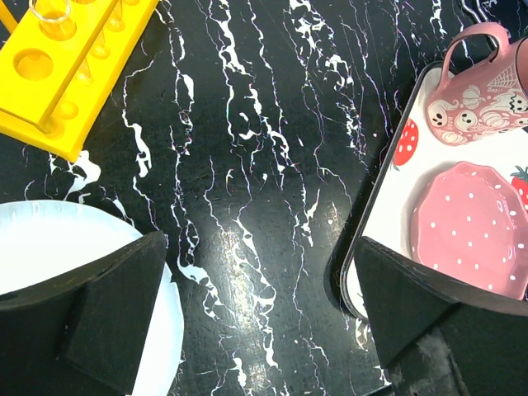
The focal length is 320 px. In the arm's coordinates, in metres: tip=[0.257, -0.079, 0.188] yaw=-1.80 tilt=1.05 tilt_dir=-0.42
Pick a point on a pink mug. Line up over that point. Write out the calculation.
Pink mug: pixel (479, 103)
Where the gripper would land: (205, 246)
Gap right in the image ~ 0.281 m
Gap up in the image ~ 0.157 m
Image right, in the arm's axes = (cos(yaw), sin(yaw)) = (cos(-1.80), sin(-1.80)) = (-0.227, -0.974)
Image up, in the arm's axes = (-sin(yaw), cos(yaw)) = (0.974, -0.227)
Move = gap right * image right + gap up * image up = 0.281 * (-0.227, -0.974) + 0.157 * (0.974, -0.227) = (0.089, -0.309) m
Target = tip + move = (0.257, -0.079) + (0.089, -0.309) = (0.346, -0.388) m
Length of the move = sqrt(0.089**2 + (-0.309)**2) = 0.322 m
Lined up already (within 0.02 m)? 0.322 >= 0.02, so no
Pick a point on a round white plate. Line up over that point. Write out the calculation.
Round white plate: pixel (50, 238)
Where the gripper would land: (205, 246)
Gap right in the image ~ -0.125 m
Gap up in the image ~ 0.005 m
Image right, in the arm's axes = (cos(yaw), sin(yaw)) = (cos(-1.80), sin(-1.80)) = (-0.227, -0.974)
Image up, in the arm's axes = (-sin(yaw), cos(yaw)) = (0.974, -0.227)
Move = gap right * image right + gap up * image up = -0.125 * (-0.227, -0.974) + 0.005 * (0.974, -0.227) = (0.033, 0.121) m
Target = tip + move = (0.257, -0.079) + (0.033, 0.121) = (0.290, 0.042) m
Length of the move = sqrt(0.033**2 + 0.121**2) = 0.125 m
Lined up already (within 0.02 m)? 0.125 >= 0.02, so no
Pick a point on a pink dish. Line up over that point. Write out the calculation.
Pink dish: pixel (470, 218)
Where the gripper would land: (205, 246)
Gap right in the image ~ 0.337 m
Gap up in the image ~ 0.040 m
Image right, in the arm's axes = (cos(yaw), sin(yaw)) = (cos(-1.80), sin(-1.80)) = (-0.227, -0.974)
Image up, in the arm's axes = (-sin(yaw), cos(yaw)) = (0.974, -0.227)
Move = gap right * image right + gap up * image up = 0.337 * (-0.227, -0.974) + 0.040 * (0.974, -0.227) = (-0.038, -0.337) m
Target = tip + move = (0.257, -0.079) + (-0.038, -0.337) = (0.219, -0.416) m
Length of the move = sqrt((-0.038)**2 + (-0.337)**2) = 0.339 m
Lined up already (within 0.02 m)? 0.339 >= 0.02, so no
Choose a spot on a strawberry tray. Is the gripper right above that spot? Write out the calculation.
Strawberry tray: pixel (417, 157)
Where the gripper would land: (205, 246)
Gap right in the image ~ 0.263 m
Gap up in the image ~ 0.116 m
Image right, in the arm's axes = (cos(yaw), sin(yaw)) = (cos(-1.80), sin(-1.80)) = (-0.227, -0.974)
Image up, in the arm's axes = (-sin(yaw), cos(yaw)) = (0.974, -0.227)
Move = gap right * image right + gap up * image up = 0.263 * (-0.227, -0.974) + 0.116 * (0.974, -0.227) = (0.053, -0.282) m
Target = tip + move = (0.257, -0.079) + (0.053, -0.282) = (0.310, -0.361) m
Length of the move = sqrt(0.053**2 + (-0.282)**2) = 0.287 m
Lined up (within 0.02 m)? 0.287 >= 0.02, so no
